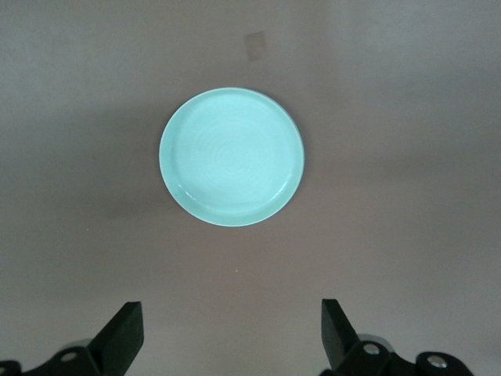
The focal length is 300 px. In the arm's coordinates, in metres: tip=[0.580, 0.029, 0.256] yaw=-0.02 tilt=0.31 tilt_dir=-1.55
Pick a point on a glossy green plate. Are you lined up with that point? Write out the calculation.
Glossy green plate: at (232, 157)
Where the gripper would land: (241, 163)
Error right in the picture ~ -0.012 m
Error up in the picture ~ 0.009 m
Picture right, in the arm's axes = (cos(yaw), sin(yaw)) = (cos(-0.02), sin(-0.02)) = (1.000, -0.020)
Picture up, in the arm's axes = (-sin(yaw), cos(yaw)) = (0.020, 1.000)
Move = error right * picture right + error up * picture up = -0.012 * (1.000, -0.020) + 0.009 * (0.020, 1.000) = (-0.012, 0.009) m
Target = tip + move = (0.580, 0.029) + (-0.012, 0.009) = (0.568, 0.038) m
Distance to move = sqrt((-0.012)**2 + 0.009**2) = 0.015 m
Lined up (within 0.02 m)? 0.015 < 0.02, so yes
